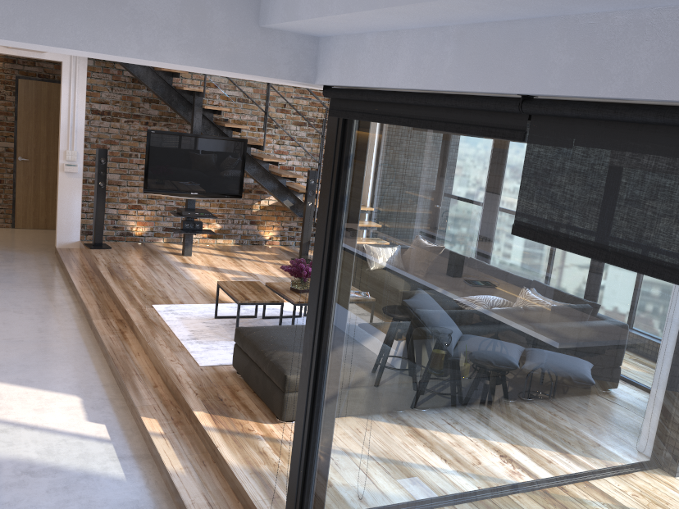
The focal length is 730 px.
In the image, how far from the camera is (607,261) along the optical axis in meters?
1.67

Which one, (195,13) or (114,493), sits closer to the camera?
(195,13)

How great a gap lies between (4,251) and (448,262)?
8.11m

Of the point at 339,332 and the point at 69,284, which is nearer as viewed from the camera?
the point at 339,332

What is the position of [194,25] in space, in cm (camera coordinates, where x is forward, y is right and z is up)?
(272, -53, 84)

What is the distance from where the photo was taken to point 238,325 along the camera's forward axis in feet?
19.8

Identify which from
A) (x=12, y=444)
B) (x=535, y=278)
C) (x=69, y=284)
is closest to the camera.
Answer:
(x=535, y=278)

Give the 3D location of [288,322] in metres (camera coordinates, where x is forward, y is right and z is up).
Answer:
(6.76, -0.47, -0.63)

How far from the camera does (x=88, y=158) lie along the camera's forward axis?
9.12m

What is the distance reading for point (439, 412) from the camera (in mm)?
2431

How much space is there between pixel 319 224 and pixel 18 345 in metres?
3.86

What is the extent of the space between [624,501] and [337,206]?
1.73 m

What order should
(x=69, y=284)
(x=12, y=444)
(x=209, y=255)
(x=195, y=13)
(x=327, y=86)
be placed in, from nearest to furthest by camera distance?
(x=195, y=13) < (x=327, y=86) < (x=12, y=444) < (x=69, y=284) < (x=209, y=255)

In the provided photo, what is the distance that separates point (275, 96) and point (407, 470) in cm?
701

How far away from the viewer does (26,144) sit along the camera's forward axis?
10.4 metres

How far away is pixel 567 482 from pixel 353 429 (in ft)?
4.00

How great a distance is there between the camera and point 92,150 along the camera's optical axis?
9.12 m

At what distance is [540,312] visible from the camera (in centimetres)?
201

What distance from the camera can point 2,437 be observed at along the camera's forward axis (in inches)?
175

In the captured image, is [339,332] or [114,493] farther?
[114,493]

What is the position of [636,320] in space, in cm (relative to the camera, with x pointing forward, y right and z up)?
(171, 71, -16)

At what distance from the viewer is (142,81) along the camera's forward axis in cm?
868

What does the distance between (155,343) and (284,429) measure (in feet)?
5.79
